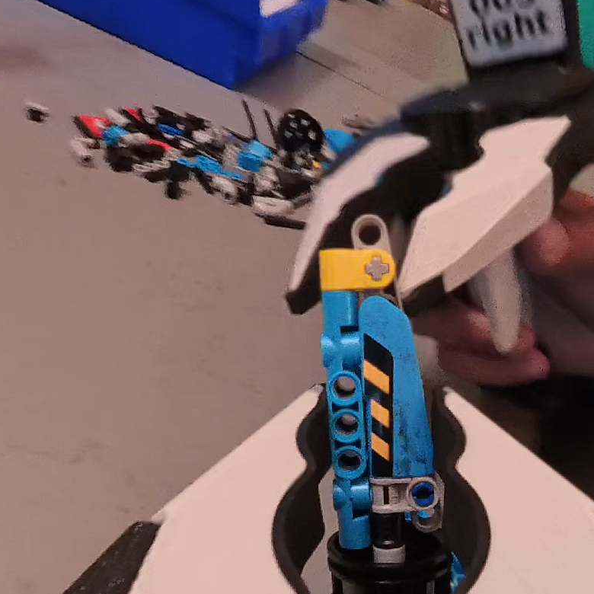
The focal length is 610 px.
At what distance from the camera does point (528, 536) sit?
8.1 cm

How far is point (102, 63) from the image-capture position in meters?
0.526

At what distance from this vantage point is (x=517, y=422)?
31.1 centimetres

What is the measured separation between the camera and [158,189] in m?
0.401

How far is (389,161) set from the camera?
0.702 ft

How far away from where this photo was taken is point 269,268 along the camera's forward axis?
36.3cm

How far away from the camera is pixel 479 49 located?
0.263m

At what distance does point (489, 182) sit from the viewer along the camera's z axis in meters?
0.170

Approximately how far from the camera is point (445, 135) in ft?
0.775
